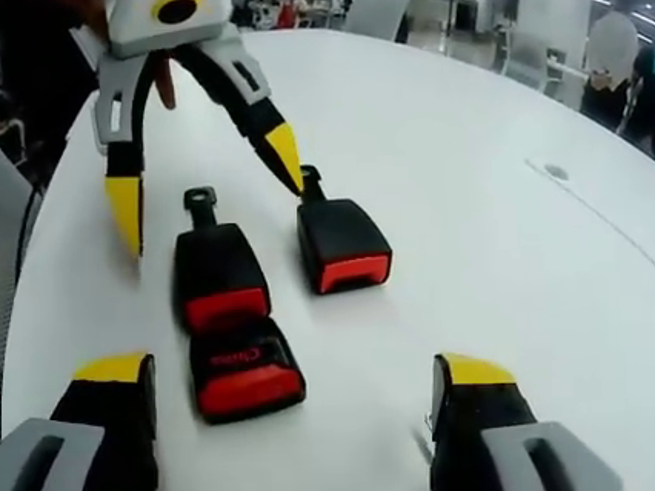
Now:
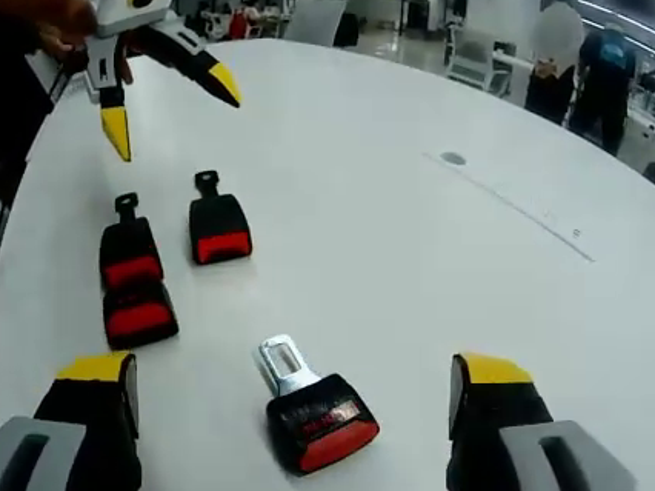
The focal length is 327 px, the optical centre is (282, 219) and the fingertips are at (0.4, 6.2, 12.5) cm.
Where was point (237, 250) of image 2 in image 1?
[370, 277]
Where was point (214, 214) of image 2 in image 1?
[336, 228]
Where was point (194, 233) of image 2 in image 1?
[310, 252]
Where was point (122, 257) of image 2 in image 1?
[207, 286]
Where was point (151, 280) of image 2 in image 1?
[258, 322]
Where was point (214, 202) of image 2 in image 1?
[329, 210]
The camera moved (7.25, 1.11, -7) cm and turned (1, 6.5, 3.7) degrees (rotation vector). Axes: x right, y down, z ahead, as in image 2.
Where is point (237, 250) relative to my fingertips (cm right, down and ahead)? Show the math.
Match in image 1: (370, 277)
Lens distortion: small
Without the rotation = (370, 277) rotated by (-1, -6.5, -3.7) degrees = (335, 277)
Parallax in x = 335 - 237 = 98 px
Pixels from centre = 335 - 282 = 53 px
Depth = (focal length · move right - pixels from centre · move ahead) / parallax = (327 · 7.25 - 53 · (-7)) / 98 = (2370.75 - (-371)) / 98 = 2741.75 / 98 = 28.0 cm
Right of the camera = (x - centre x) · depth / focal length = (237 - 282) · 28.0 / 327 = -3.9 cm
Down from the camera = (y - centre y) · depth / focal length = (250 - 219) · 28.0 / 327 = 2.7 cm
Offset = (right, down, depth) - fingertips = (-3.9, 2.7, 28.0) - (0.4, 6.2, 12.5) = (-4.3, -3.5, 15.5) cm
Between the fingers? no
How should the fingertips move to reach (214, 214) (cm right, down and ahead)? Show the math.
Match in image 1: (336, 228)
Lens distortion: small
Without the rotation = (336, 228) rotated by (-1, -6.5, -3.7) degrees = (299, 231)
Parallax in x = 299 - 214 = 85 px
Pixels from centre = 299 - 282 = 17 px
Depth = (focal length · move right - pixels from centre · move ahead) / parallax = (327 · 7.25 - 17 · (-7)) / 85 = (2370.75 - (-119)) / 85 = 2489.75 / 85 = 29.3 cm
Right of the camera = (x - centre x) · depth / focal length = (214 - 282) · 29.3 / 327 = -6.1 cm
Down from the camera = (y - centre y) · depth / focal length = (214 - 219) · 29.3 / 327 = -0.4 cm
Offset = (right, down, depth) - fingertips = (-6.1, -0.4, 29.3) - (0.4, 6.2, 12.5) = (-6.5, -6.6, 16.8) cm
Between the fingers? no
